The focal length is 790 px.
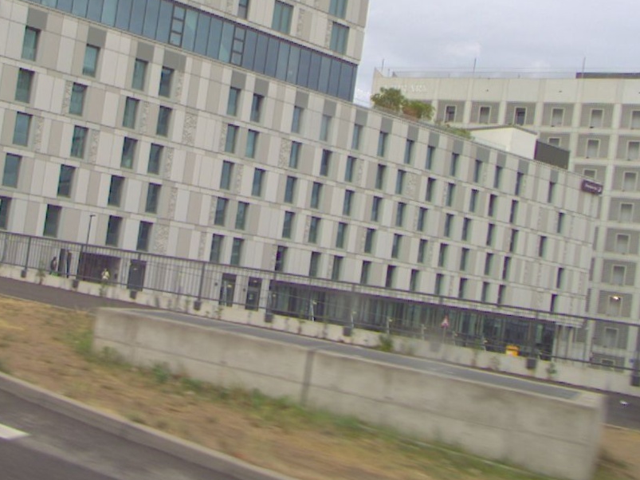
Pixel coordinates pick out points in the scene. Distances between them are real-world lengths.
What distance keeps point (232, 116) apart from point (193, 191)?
695 centimetres

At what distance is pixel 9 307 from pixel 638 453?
34.0 feet

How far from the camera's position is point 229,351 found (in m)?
8.99

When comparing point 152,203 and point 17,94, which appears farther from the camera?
point 152,203

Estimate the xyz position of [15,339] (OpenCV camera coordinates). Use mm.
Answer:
(-3848, 1220, 9495)

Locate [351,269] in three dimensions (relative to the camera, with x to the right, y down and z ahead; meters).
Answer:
(2.68, 2.53, 72.59)

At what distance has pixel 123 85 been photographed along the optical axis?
56.8 m

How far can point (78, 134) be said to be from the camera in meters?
54.6

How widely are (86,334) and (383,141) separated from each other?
65.5 meters

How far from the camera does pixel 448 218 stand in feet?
267

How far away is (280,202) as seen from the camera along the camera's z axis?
66.9 meters

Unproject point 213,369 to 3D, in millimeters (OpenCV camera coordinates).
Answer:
(-1235, 1441, 9039)

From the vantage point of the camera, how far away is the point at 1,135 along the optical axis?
2003 inches

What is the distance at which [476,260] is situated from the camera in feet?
274

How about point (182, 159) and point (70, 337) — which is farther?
point (182, 159)

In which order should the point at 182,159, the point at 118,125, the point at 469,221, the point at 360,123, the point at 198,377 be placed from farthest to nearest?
the point at 469,221 > the point at 360,123 > the point at 182,159 > the point at 118,125 > the point at 198,377

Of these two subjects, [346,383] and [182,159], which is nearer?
[346,383]

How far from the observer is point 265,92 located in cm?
6525

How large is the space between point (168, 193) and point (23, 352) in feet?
170

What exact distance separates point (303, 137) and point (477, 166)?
2325 centimetres

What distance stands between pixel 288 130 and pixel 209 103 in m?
8.22

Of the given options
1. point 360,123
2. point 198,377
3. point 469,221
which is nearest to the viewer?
point 198,377

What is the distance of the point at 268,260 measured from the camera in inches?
2612
